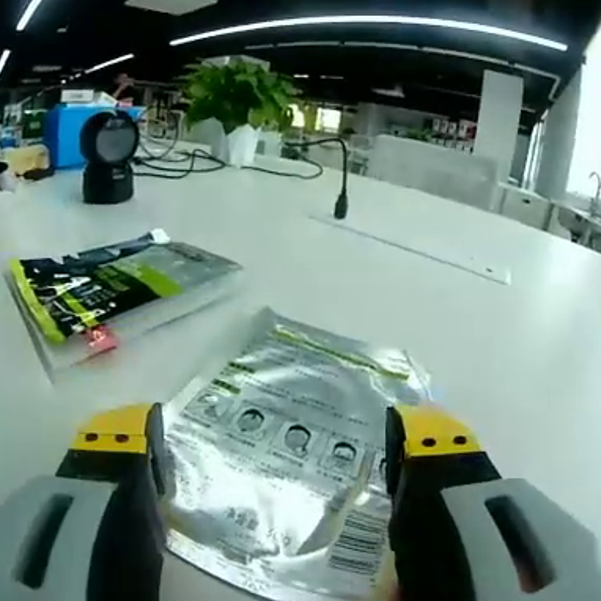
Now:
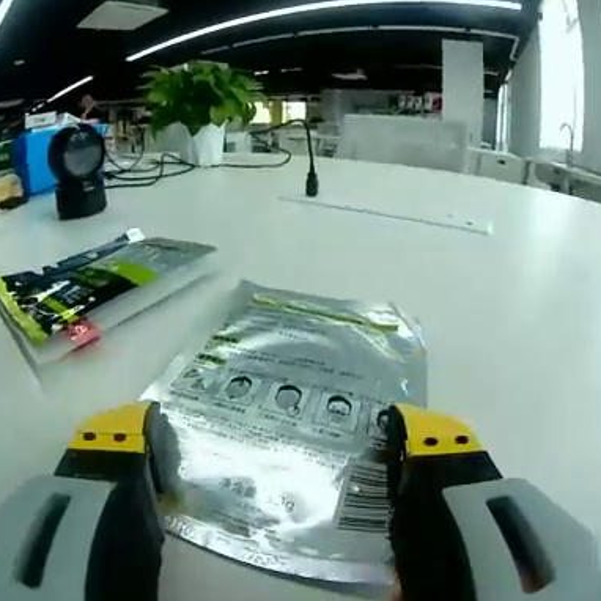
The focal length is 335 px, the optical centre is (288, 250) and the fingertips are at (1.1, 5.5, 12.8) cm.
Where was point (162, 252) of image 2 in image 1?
[187, 262]
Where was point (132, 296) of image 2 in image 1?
[154, 308]
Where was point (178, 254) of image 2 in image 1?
[203, 267]
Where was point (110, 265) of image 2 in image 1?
[134, 268]
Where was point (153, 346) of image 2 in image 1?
[169, 364]
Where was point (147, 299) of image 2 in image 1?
[168, 313]
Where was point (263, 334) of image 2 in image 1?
[279, 368]
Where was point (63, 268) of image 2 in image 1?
[84, 261]
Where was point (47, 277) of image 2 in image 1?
[67, 269]
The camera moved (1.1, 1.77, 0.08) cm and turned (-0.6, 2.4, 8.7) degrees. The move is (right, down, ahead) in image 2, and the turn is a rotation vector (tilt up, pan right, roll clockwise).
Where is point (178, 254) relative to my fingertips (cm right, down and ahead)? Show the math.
In image 1: (203, 267)
Lens distortion: small
Corrected for the turn = (203, 267) rotated by (0.6, -2.4, -8.7) degrees = (191, 278)
Shift in y = 278 - 254 = 24 px
Pixels from centre = 278 - 250 = 28 px
Depth = (focal length * move down - pixels from centre * move ahead) / shift = (335 * 1.77 - 28 * 0.08) / 24 = (592.95 - 2.24) / 24 = 590.71 / 24 = 24.6 cm
Right of the camera: about -8.4 cm
Down from the camera: about 0.3 cm
Offset = (right, down, depth) - fingertips = (-8.4, 0.3, 24.6) - (1.1, 5.5, 12.8) = (-9.5, -5.2, 11.8) cm
Between the fingers? no
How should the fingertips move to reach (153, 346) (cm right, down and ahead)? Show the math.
In image 1: (169, 364)
Lens distortion: noticeable, but triangulation still works here
Corrected for the turn = (169, 364) rotated by (0.6, -2.4, -8.7) degrees = (172, 380)
Shift in y = 380 - 346 = 34 px
Pixels from centre = 380 - 250 = 130 px
Depth = (focal length * move down - pixels from centre * move ahead) / shift = (335 * 1.77 - 130 * 0.08) / 34 = (592.95 - 10.4) / 34 = 582.55 / 34 = 17.1 cm
Right of the camera: about -7.5 cm
Down from the camera: about 5.4 cm
Offset = (right, down, depth) - fingertips = (-7.5, 5.4, 17.1) - (1.1, 5.5, 12.8) = (-8.6, -0.1, 4.3) cm
Between the fingers? no
